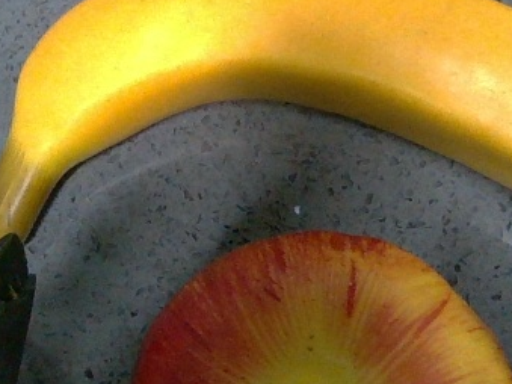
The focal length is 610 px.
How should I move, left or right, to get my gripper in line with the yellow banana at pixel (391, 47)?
right
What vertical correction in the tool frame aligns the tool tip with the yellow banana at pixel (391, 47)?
14 mm up
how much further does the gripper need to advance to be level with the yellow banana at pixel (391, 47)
49 mm
